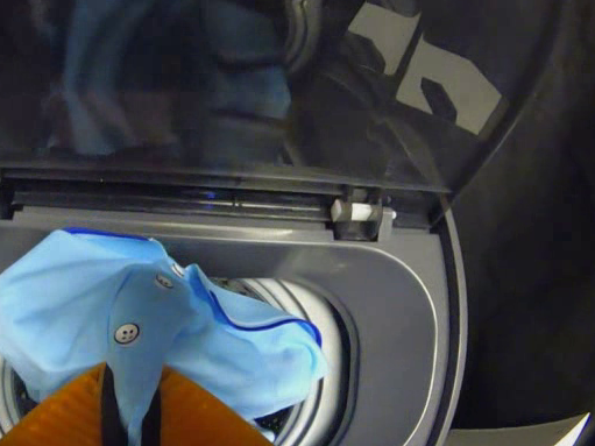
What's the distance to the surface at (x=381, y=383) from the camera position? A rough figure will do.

23 centimetres.

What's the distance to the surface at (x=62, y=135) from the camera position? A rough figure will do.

16 centimetres.

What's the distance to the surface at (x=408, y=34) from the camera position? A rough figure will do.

14 centimetres.

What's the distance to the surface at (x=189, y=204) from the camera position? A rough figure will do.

22 centimetres.

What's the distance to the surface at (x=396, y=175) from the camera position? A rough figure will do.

22 centimetres.

